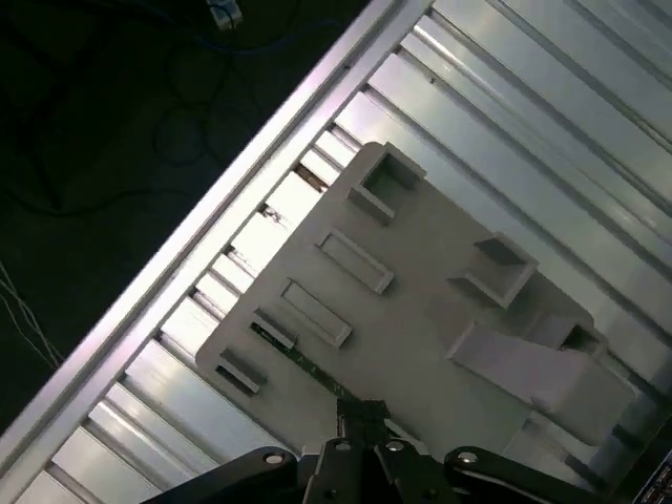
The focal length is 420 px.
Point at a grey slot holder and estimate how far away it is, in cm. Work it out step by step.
Position in the image: (334, 246)
Endpoints: (324, 236), (387, 285)
Span in pixels = √((387 − 324)² + (285 − 236)²) = 80 px
Actual span ≈ 5.5 cm
Distance from the camera = focal length × actual span ÷ span in pixels = 420 × 5.5 ÷ 80 = 28.9 cm
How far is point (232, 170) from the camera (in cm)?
30.6
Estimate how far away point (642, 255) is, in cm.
31.5
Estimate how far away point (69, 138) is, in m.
1.110
